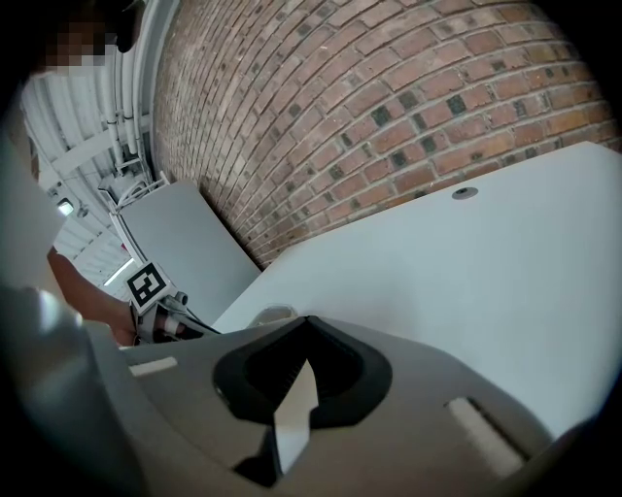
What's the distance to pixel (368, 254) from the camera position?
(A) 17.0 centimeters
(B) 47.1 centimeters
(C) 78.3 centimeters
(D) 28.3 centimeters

D

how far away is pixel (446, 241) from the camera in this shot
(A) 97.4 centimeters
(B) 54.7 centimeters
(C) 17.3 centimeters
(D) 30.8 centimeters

C

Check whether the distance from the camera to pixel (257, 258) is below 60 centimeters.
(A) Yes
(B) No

B

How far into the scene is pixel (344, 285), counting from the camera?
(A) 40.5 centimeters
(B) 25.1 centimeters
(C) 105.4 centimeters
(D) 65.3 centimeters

B

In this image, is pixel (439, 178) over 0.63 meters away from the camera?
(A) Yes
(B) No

B

